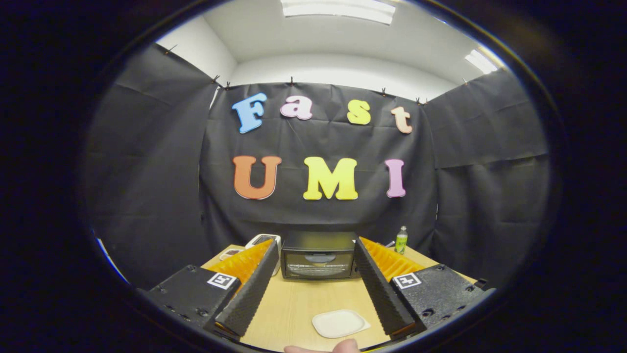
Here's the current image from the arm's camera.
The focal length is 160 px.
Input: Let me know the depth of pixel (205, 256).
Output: About 0.774 m
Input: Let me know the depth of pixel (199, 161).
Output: About 0.810 m
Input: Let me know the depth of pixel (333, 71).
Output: About 1.067 m
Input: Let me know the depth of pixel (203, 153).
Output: About 0.829 m
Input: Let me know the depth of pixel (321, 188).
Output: About 0.955 m
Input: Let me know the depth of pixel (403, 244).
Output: About 0.666 m
